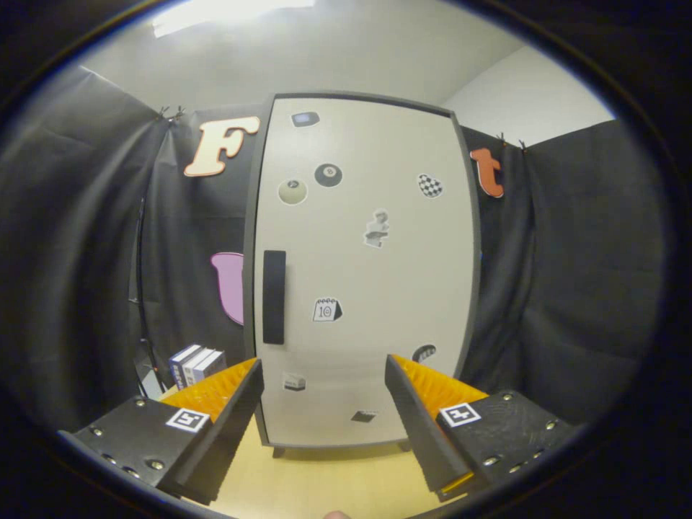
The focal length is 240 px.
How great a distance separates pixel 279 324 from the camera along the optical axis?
32.0cm

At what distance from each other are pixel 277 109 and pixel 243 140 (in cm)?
51.0

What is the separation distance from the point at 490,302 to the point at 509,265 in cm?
21.9

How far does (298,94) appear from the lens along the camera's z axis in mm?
344

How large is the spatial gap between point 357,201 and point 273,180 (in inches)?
5.29

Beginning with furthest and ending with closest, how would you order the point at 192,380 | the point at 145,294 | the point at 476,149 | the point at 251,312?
1. the point at 476,149
2. the point at 145,294
3. the point at 192,380
4. the point at 251,312

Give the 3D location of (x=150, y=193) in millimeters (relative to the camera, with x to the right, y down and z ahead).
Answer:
(-777, -322, 674)

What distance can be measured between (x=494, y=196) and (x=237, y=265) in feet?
3.663

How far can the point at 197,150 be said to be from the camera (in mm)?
703

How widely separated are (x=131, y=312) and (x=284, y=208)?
862 millimetres

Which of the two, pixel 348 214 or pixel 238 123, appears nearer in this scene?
pixel 348 214

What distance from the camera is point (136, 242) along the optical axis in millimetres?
651

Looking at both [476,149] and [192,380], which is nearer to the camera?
[192,380]

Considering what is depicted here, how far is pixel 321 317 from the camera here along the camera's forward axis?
342 millimetres

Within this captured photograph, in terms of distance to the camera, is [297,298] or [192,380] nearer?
[297,298]

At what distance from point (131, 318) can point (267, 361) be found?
778mm

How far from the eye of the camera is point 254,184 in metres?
0.326

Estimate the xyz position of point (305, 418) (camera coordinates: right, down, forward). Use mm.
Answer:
(-66, 336, 338)

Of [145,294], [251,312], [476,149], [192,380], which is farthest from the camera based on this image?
[476,149]

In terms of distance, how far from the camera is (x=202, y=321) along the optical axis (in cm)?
70.8

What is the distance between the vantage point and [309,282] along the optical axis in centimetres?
33.9

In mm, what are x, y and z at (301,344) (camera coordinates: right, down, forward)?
(-66, 149, 336)

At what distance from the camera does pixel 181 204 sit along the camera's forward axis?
70.6cm
